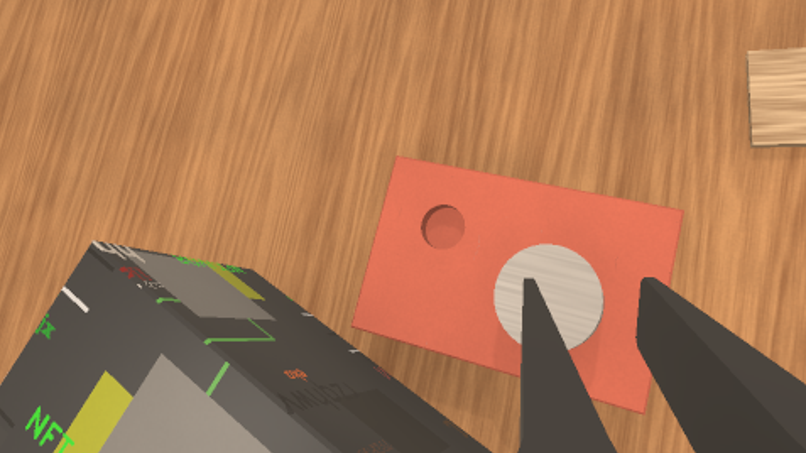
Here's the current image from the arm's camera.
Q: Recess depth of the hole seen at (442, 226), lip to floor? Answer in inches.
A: 0.2 inches
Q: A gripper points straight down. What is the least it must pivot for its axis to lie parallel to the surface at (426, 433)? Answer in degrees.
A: 0 deg
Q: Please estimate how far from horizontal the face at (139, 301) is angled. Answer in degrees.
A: 1 deg
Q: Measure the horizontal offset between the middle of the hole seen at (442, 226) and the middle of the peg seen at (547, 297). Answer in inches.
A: 1.3 inches
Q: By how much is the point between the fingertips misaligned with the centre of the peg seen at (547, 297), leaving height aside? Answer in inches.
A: 0.4 inches
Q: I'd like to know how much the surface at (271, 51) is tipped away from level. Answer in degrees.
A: 0 deg
